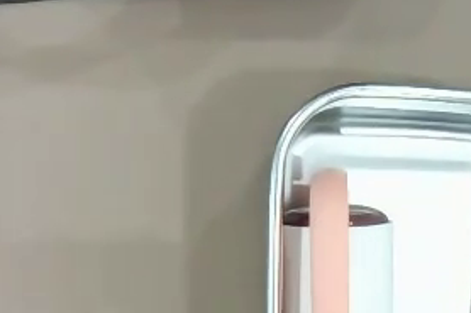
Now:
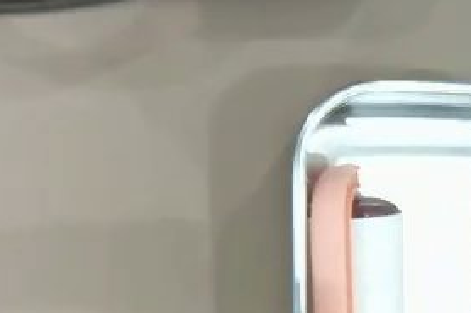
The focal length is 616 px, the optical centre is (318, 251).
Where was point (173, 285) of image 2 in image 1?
[146, 299]
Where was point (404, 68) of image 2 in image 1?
[399, 75]
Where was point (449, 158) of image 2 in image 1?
[445, 172]
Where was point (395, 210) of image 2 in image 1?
[385, 219]
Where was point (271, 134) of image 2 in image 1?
[255, 141]
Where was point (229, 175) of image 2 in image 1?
[209, 183]
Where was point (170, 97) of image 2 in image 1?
[149, 99]
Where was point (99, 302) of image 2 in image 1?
out of view
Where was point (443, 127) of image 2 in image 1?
[439, 140]
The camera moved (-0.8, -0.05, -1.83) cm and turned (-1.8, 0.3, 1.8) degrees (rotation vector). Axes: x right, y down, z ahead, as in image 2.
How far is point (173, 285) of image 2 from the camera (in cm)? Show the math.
In image 1: (146, 299)
Lens distortion: too large to triangulate
Depth: about 26.7 cm
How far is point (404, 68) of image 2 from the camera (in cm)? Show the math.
In image 1: (399, 75)
Lens distortion: too large to triangulate
Depth: about 27.0 cm
